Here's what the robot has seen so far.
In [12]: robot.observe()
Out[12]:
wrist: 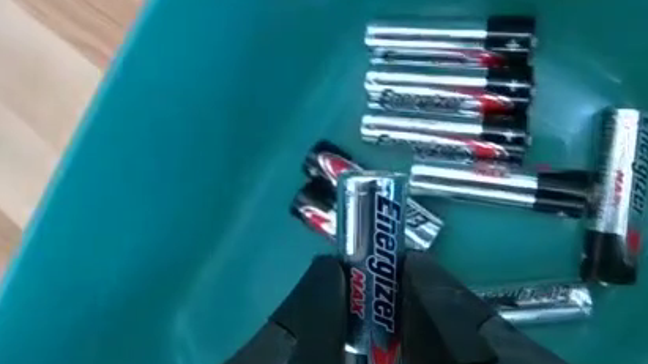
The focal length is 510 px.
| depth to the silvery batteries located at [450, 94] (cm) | 16 |
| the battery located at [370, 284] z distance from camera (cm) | 10 |
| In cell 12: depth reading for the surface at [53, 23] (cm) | 24 |
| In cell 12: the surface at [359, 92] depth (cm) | 18 |
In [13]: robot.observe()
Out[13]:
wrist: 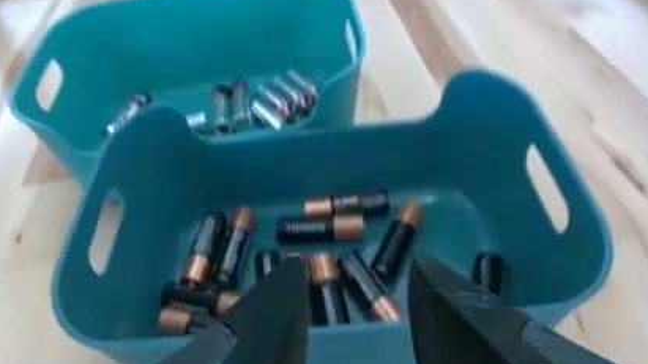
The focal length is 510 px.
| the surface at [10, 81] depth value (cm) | 46 |
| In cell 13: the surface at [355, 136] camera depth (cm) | 29 |
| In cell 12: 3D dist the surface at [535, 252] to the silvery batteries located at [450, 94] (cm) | 6 |
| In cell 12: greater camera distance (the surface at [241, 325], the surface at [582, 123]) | surface at [241, 325] |
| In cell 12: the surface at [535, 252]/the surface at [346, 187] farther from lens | surface at [535, 252] |
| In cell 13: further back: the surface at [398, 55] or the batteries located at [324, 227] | surface at [398, 55] |
